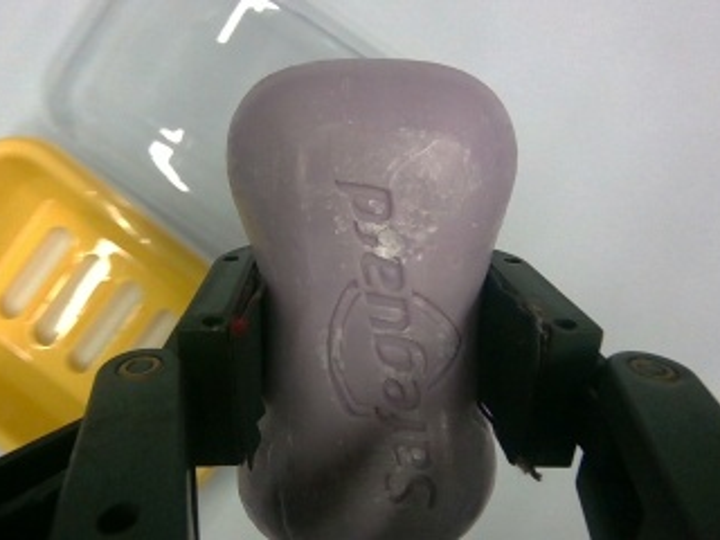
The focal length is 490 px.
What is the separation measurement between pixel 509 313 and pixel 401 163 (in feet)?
0.100

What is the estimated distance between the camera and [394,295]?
0.248ft

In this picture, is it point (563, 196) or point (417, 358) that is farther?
point (563, 196)

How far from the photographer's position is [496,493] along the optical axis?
20.6cm

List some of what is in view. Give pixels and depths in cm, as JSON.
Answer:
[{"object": "yellow soap dish", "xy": [23, 293], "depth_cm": 18.1}, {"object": "soap bar", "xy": [383, 304], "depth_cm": 7.6}]

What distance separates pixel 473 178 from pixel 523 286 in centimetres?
2.1

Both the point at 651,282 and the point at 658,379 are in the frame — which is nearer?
the point at 658,379

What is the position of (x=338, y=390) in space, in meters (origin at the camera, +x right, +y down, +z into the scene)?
(-0.004, 0.019, 0.077)

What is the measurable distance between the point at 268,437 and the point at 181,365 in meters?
0.024

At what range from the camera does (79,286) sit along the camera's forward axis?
18.2 centimetres

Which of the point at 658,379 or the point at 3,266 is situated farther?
the point at 3,266

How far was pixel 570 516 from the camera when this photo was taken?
0.209 m

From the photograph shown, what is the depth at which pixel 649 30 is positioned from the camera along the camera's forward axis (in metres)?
0.203

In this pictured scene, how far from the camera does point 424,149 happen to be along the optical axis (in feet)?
0.241

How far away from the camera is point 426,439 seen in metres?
0.079

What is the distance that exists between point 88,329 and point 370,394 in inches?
5.98

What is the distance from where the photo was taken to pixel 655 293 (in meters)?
0.208

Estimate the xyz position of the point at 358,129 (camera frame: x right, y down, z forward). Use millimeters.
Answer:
(0, -21, 73)
